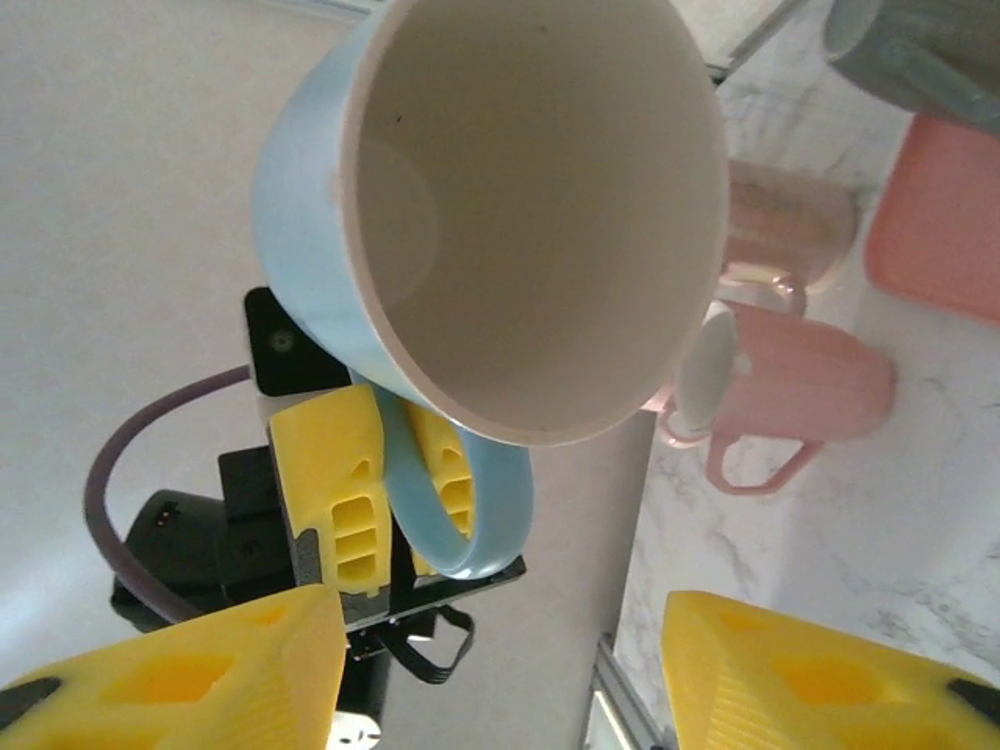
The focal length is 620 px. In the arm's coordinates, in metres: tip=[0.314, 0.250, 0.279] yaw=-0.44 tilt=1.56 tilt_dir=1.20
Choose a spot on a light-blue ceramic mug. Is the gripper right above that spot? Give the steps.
Light-blue ceramic mug: at (532, 219)
Spot straight below the gripper: right of the image
Offset right in the image ≈ 0.037 m, after correcting for the viewing angle (in raw pixels, the point is left of the landing spot)
Offset up in the image ≈ 0.096 m
Image right, in the arm's axes = (cos(yaw), sin(yaw)) = (cos(-0.44), sin(-0.44)) = (0.905, -0.426)
Image up, in the arm's axes = (-sin(yaw), cos(yaw)) = (0.426, 0.905)
Move = offset right * image right + offset up * image up = 0.037 * (0.905, -0.426) + 0.096 * (0.426, 0.905) = (0.074, 0.071) m
Goal = tip + move = (0.314, 0.250) + (0.074, 0.071) = (0.388, 0.321) m
Length of the move = sqrt(0.074^2 + 0.071^2) = 0.103 m
Lined up (within 0.02 m)? 0.103 >= 0.02, so no
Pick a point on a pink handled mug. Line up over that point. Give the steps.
Pink handled mug: at (805, 392)
Spot straight below the gripper: right of the image
Offset right in the image ≈ -0.059 m
Offset up in the image ≈ 0.250 m
Image right, in the arm's axes = (cos(yaw), sin(yaw)) = (cos(-0.44), sin(-0.44)) = (0.905, -0.426)
Image up, in the arm's axes = (-sin(yaw), cos(yaw)) = (0.426, 0.905)
Move = offset right * image right + offset up * image up = -0.059 * (0.905, -0.426) + 0.250 * (0.426, 0.905) = (0.053, 0.251) m
Goal = tip + move = (0.314, 0.250) + (0.053, 0.251) = (0.367, 0.501) m
Length of the move = sqrt(0.053^2 + 0.251^2) = 0.257 m
Lined up already (within 0.02 m)? 0.257 >= 0.02, so no
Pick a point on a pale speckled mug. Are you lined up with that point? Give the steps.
Pale speckled mug: at (782, 219)
Spot straight below the gripper: right of the image
Offset right in the image ≈ 0.015 m, after correcting for the viewing angle (in raw pixels, the point is left of the landing spot)
Offset up in the image ≈ 0.370 m
Image right, in the arm's axes = (cos(yaw), sin(yaw)) = (cos(-0.44), sin(-0.44)) = (0.905, -0.426)
Image up, in the arm's axes = (-sin(yaw), cos(yaw)) = (0.426, 0.905)
Move = offset right * image right + offset up * image up = 0.015 * (0.905, -0.426) + 0.370 * (0.426, 0.905) = (0.171, 0.328) m
Goal = tip + move = (0.314, 0.250) + (0.171, 0.328) = (0.485, 0.578) m
Length of the move = sqrt(0.171^2 + 0.328^2) = 0.370 m
Lined up (within 0.02 m)? 0.370 >= 0.02, so no
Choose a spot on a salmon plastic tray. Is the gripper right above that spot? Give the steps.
Salmon plastic tray: at (946, 219)
Spot straight below the gripper: right of the image
Offset right in the image ≈ 0.048 m, after correcting for the viewing angle (in raw pixels, the point is left of the landing spot)
Offset up in the image ≈ 0.293 m
Image right, in the arm's axes = (cos(yaw), sin(yaw)) = (cos(-0.44), sin(-0.44)) = (0.905, -0.426)
Image up, in the arm's axes = (-sin(yaw), cos(yaw)) = (0.426, 0.905)
Move = offset right * image right + offset up * image up = 0.048 * (0.905, -0.426) + 0.293 * (0.426, 0.905) = (0.168, 0.245) m
Goal = tip + move = (0.314, 0.250) + (0.168, 0.245) = (0.482, 0.495) m
Length of the move = sqrt(0.168^2 + 0.245^2) = 0.297 m
Lined up (within 0.02 m)? 0.297 >= 0.02, so no
